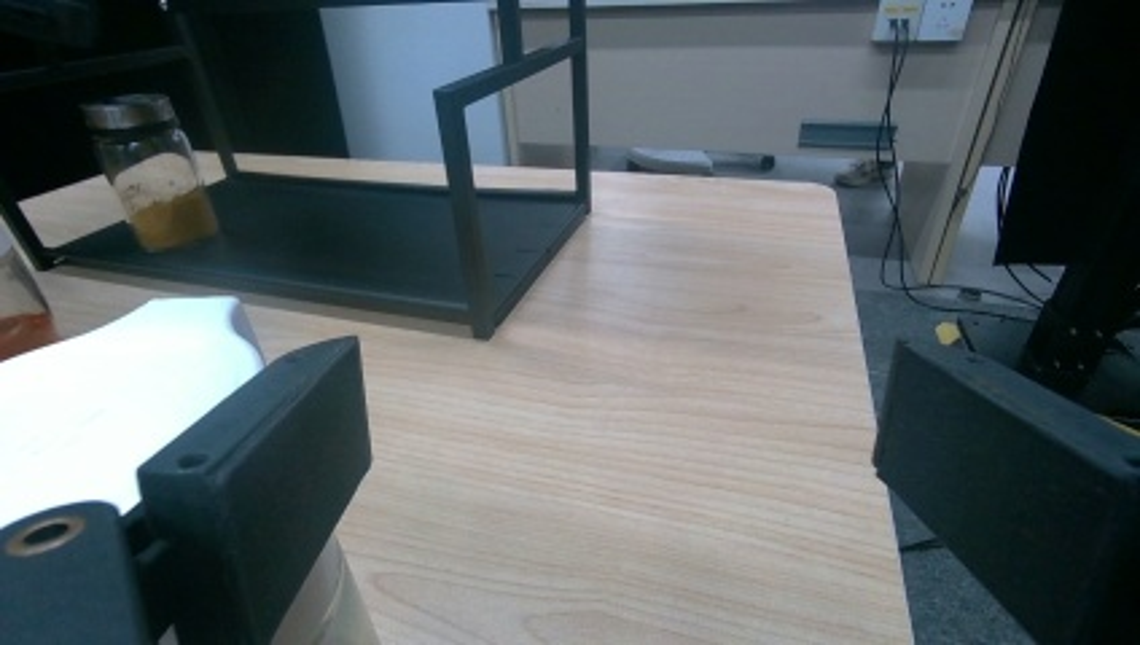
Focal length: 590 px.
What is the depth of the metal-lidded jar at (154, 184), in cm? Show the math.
Physical span ~ 12.2 cm
Edge pixels: (125, 95), (175, 245)
Span in pixels = sqrt((175 - 125)**2 + (245 - 95)**2) = 158 px
Distance = focal length * physical span / span in pixels = 590 * 12.2 / 158 = 45.6 cm
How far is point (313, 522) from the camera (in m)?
0.08
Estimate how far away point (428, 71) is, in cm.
168.8
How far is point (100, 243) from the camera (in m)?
0.52
